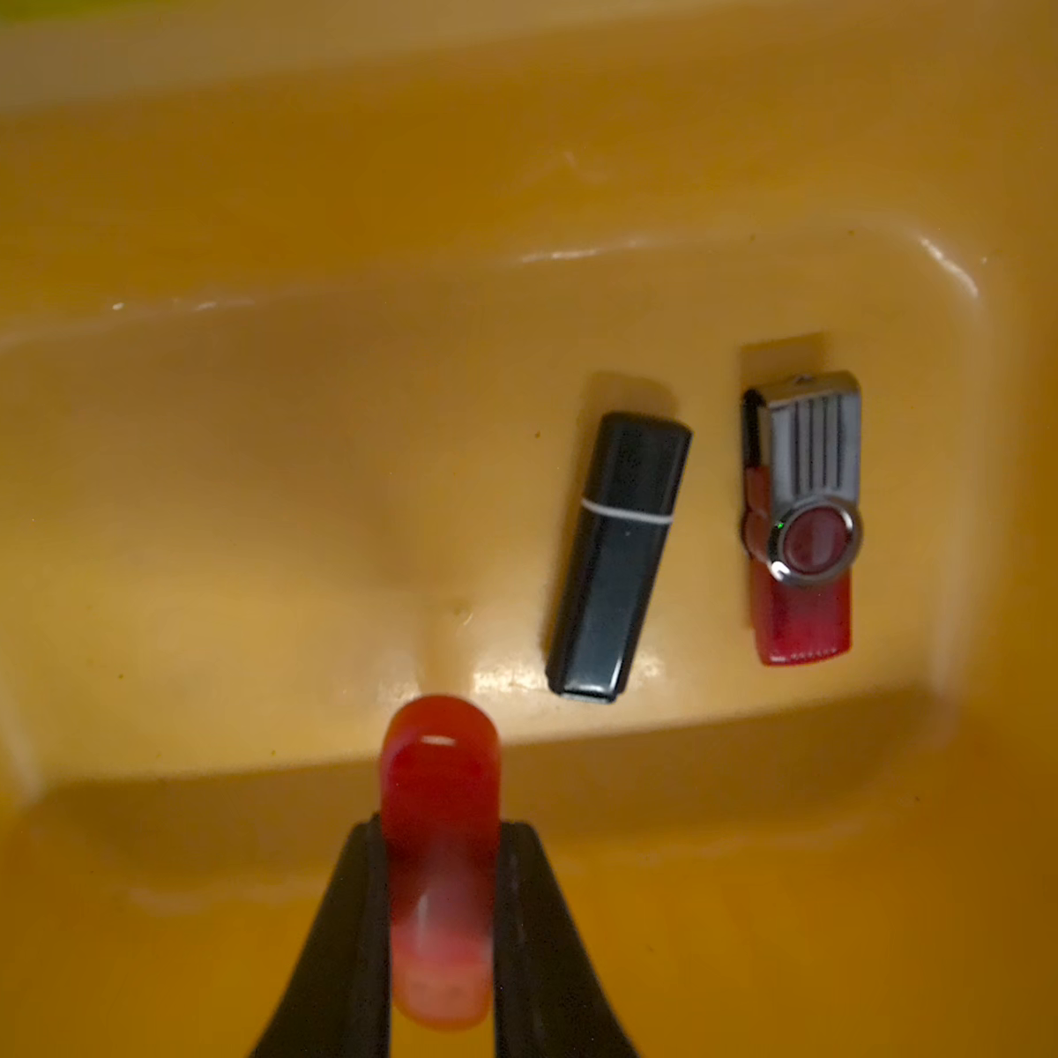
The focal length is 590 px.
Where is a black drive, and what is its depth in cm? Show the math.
Position in the image: (618, 558)
Endpoints: (581, 700), (649, 415)
Span in pixels = √((649 - 581)² + (700 - 415)²) = 293 px
True span ≈ 5.7 cm
Distance = focal length × true span / span in pixels = 590 × 5.7 / 293 = 11.5 cm
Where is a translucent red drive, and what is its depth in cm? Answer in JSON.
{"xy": [440, 778], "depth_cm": 7.9}
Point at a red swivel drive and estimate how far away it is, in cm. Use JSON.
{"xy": [802, 522], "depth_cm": 11.2}
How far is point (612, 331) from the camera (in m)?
0.11
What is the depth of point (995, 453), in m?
0.12
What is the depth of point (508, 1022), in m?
0.06
